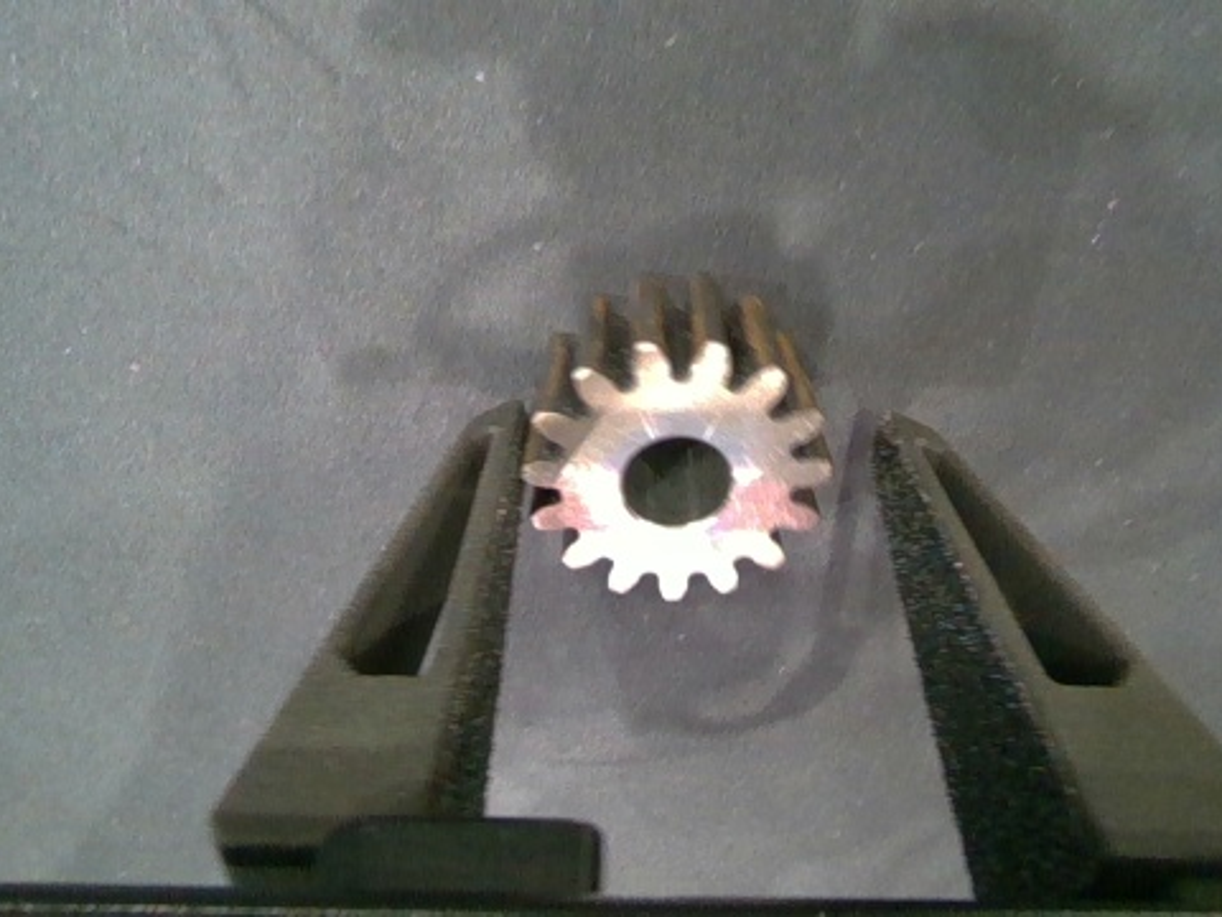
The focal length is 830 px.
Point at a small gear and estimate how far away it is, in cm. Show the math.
Location: (678, 467)
Edges: (525, 463), (819, 414)
Span in pixels = √((819 - 525)² + (463 - 414)²) = 298 px
Actual span ≈ 4.0 cm
Distance = focal length · actual span / span in pixels = 830 · 4.0 / 298 = 11.1 cm
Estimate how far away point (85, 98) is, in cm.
10.7
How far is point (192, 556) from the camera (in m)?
0.149
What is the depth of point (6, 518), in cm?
14.4
